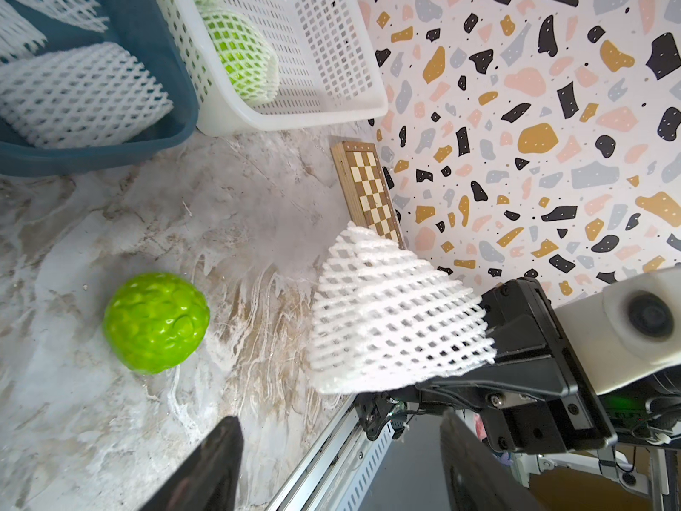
the spot at (277, 79) vs the spot at (335, 345) farther	The spot at (277, 79)
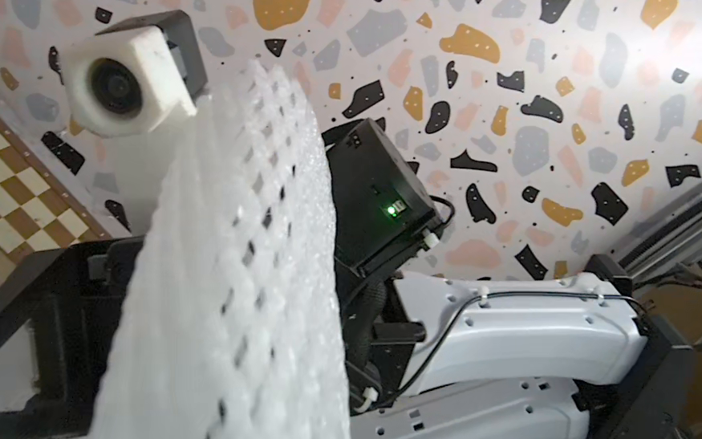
the spot at (37, 180) vs the spot at (429, 170) farther	The spot at (429, 170)
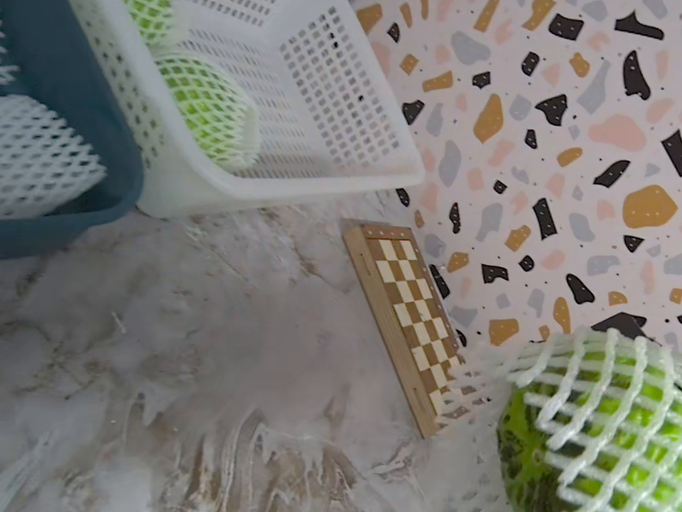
the spot at (397, 354) vs the spot at (211, 333) farther	The spot at (397, 354)
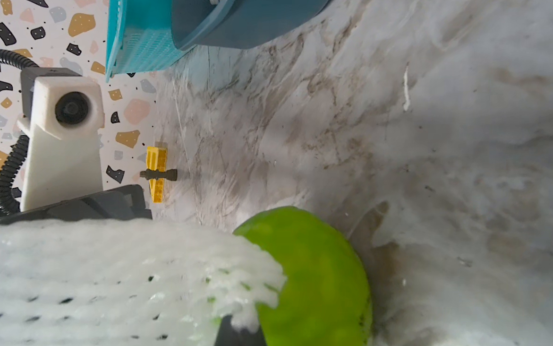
the spot at (431, 330) vs the spot at (341, 160) farther	The spot at (341, 160)
